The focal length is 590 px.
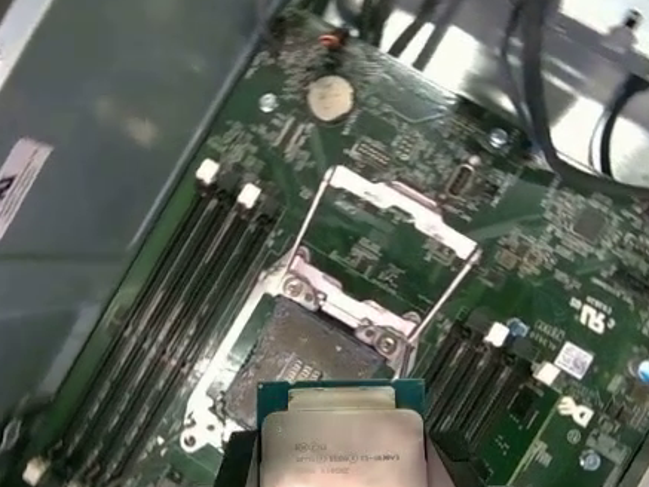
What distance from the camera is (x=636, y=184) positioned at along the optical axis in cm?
26.3

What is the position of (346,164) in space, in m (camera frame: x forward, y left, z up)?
(0.257, -0.010, 0.035)

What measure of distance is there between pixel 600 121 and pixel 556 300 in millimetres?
84

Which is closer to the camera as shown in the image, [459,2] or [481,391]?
[481,391]

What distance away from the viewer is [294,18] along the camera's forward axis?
0.259m

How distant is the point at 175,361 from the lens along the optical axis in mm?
258

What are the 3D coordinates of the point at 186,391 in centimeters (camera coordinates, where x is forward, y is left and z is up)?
(25.8, 6.1, -6.5)

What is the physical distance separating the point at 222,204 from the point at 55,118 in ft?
0.349

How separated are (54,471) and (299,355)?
115 mm

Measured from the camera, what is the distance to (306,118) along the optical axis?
258 millimetres

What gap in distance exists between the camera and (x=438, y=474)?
143 mm

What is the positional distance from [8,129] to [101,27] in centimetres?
3.5

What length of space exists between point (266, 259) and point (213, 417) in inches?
2.85

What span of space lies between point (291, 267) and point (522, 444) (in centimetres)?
11.4

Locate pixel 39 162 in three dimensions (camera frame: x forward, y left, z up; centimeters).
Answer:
(15.8, 7.8, 2.2)

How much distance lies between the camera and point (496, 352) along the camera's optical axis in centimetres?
24.7

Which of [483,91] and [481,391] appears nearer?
[481,391]

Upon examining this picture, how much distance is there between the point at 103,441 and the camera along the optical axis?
10.16 inches

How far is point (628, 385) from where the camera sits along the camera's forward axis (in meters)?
0.249

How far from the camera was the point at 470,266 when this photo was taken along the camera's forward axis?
0.251m
